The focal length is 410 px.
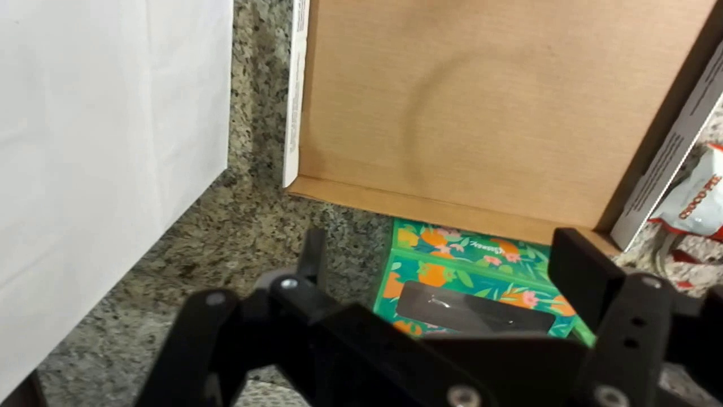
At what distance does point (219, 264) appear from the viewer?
56.2 cm

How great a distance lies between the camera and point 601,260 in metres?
0.130

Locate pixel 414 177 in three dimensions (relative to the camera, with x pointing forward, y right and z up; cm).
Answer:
(50.0, 6.1, 3.3)

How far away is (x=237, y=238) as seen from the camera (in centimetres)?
57.8

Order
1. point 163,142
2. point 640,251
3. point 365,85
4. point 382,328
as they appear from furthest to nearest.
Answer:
1. point 640,251
2. point 365,85
3. point 163,142
4. point 382,328

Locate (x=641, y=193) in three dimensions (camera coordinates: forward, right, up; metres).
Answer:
(0.469, 0.314, 0.012)

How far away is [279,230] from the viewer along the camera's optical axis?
56.5cm

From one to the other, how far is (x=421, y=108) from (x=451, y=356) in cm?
39.7

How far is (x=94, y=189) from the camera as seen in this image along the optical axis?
0.283 m

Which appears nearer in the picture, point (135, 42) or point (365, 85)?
point (135, 42)

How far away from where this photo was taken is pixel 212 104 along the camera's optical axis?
437 mm

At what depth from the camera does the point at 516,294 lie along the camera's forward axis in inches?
18.10

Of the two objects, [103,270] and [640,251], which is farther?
[640,251]

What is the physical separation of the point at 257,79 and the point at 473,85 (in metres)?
0.237

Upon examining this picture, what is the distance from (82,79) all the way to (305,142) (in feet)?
0.868

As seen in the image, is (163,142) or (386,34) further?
(386,34)

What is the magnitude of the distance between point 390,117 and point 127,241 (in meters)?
0.288

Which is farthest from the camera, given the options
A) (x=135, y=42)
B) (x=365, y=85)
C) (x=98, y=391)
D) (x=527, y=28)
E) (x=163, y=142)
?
(x=98, y=391)

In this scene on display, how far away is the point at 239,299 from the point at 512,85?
40.4 cm

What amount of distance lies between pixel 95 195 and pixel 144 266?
0.266 meters

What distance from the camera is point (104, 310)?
1.674 ft

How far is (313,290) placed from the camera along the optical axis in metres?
0.113

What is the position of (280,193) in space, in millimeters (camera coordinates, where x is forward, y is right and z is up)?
(536, -108, 15)
